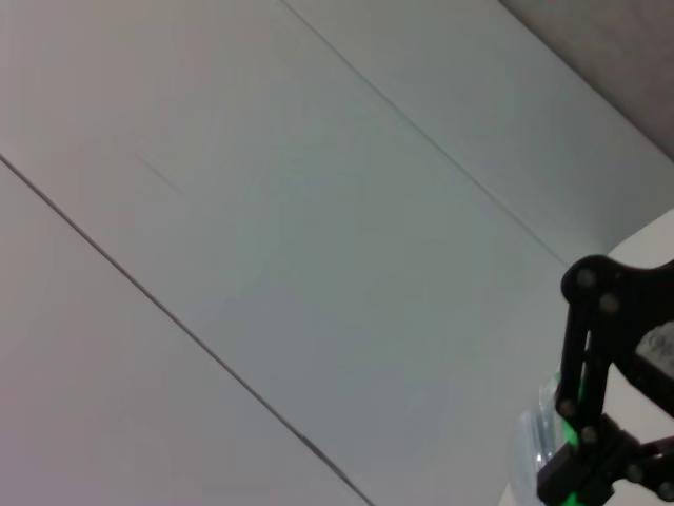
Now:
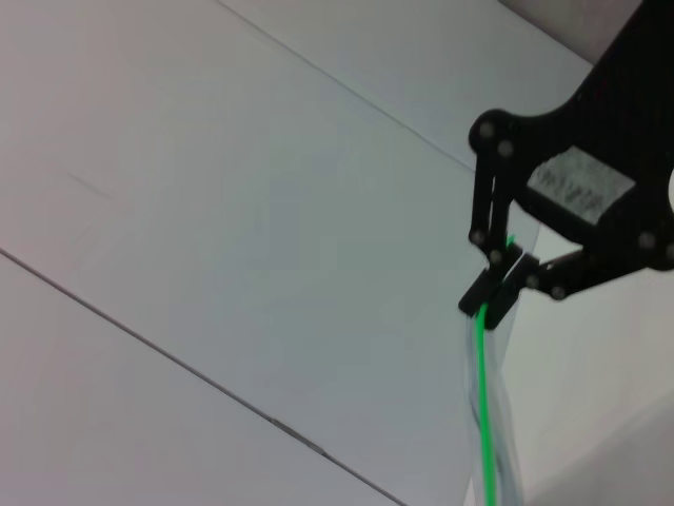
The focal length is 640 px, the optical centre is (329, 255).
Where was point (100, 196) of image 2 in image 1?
[167, 185]
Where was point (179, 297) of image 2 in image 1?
[224, 295]
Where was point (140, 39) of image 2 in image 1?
[229, 46]
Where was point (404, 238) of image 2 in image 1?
[448, 280]
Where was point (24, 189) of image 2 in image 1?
[99, 165]
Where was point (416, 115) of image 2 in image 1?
[477, 163]
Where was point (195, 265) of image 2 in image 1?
[244, 267]
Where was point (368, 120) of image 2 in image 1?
[430, 160]
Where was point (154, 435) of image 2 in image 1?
[179, 424]
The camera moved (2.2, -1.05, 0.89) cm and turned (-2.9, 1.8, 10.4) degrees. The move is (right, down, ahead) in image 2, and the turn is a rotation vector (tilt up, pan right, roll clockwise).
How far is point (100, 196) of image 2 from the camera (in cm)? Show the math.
Same point in image 1: (167, 185)
Lens distortion: small
With the camera's turn undone = (167, 185) rotated by (2.9, -1.8, -10.4) degrees = (131, 184)
Disparity in x = 131 - 100 = 31 px
Pixels from centre = 131 - 329 = -198 px
Depth = (focal length * move right - pixels from centre * move ahead) / disparity = (640 * 2.2 - (-198) * 0.89) / 31 = (1408 - (-176.22)) / 31 = 1584.22 / 31 = 51.1 cm
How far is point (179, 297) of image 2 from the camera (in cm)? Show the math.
Same point in image 1: (224, 295)
Lens distortion: small
With the camera's turn undone = (224, 295) rotated by (2.9, -1.8, -10.4) degrees = (210, 283)
Disparity in x = 210 - 179 = 31 px
Pixels from centre = 210 - 329 = -119 px
Depth = (focal length * move right - pixels from centre * move ahead) / disparity = (640 * 2.2 - (-119) * 0.89) / 31 = (1408 - (-105.91)) / 31 = 1513.91 / 31 = 48.8 cm
